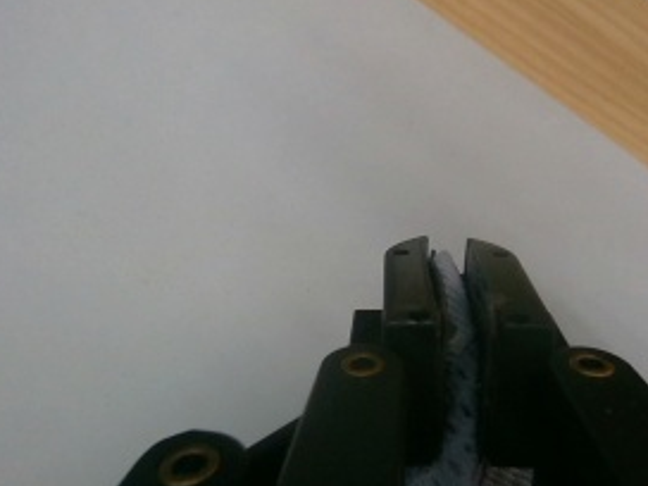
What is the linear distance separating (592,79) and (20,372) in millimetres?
238

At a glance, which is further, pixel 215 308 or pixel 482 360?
pixel 215 308

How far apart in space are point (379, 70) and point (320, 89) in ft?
0.08

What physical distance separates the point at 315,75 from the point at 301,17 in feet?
0.10

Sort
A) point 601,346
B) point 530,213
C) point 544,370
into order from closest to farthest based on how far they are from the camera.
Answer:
point 544,370 < point 601,346 < point 530,213

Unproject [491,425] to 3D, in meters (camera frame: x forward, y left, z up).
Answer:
(0.077, -0.026, -0.028)

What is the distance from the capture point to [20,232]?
0.18 meters

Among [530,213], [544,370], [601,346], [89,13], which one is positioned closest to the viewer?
[544,370]

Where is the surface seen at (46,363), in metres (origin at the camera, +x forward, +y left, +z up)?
(0.165, 0.082, -0.036)

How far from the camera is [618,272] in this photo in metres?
0.16

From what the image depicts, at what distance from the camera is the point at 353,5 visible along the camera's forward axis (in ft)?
0.70

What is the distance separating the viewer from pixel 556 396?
0.217ft

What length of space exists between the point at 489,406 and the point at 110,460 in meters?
0.12

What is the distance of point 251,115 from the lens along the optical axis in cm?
19.6

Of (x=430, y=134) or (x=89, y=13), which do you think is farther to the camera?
(x=89, y=13)

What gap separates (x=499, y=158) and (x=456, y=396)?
0.12 metres

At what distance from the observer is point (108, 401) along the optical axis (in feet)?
0.52

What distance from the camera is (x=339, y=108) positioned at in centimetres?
19.4

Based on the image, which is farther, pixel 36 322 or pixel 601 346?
pixel 36 322

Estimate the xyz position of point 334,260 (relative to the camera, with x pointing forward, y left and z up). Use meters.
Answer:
(0.170, -0.004, -0.006)

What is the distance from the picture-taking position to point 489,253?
0.350 feet

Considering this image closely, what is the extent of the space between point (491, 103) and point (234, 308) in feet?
0.39

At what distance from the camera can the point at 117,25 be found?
21.9 centimetres
